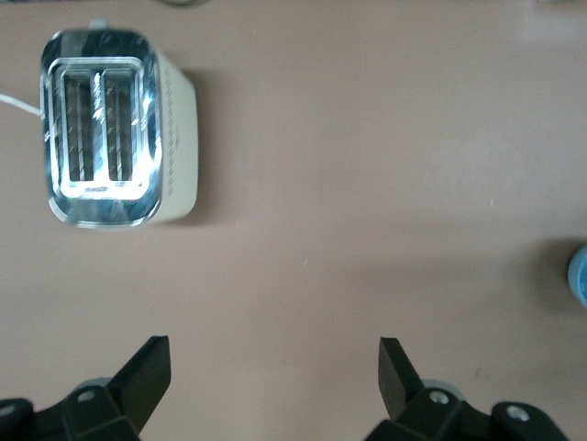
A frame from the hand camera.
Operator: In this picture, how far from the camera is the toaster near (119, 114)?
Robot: 46.8 centimeters from the camera.
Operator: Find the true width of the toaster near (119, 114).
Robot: About 20.6 centimeters across.
